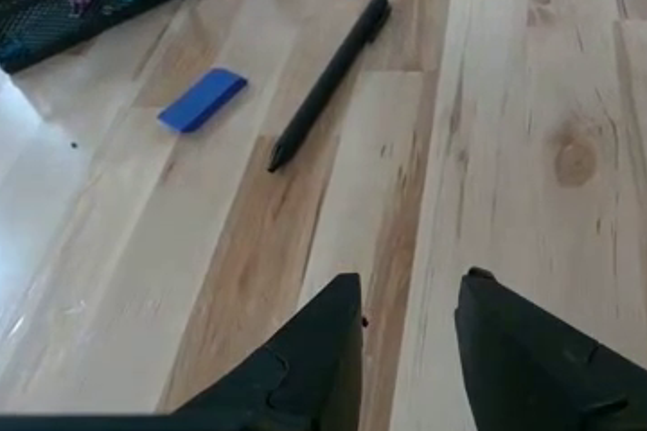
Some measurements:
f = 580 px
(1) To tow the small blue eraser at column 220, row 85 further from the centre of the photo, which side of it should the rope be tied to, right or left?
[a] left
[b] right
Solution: a
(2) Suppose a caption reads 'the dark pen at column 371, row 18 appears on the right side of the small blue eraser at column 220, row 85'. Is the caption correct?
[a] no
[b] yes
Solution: b
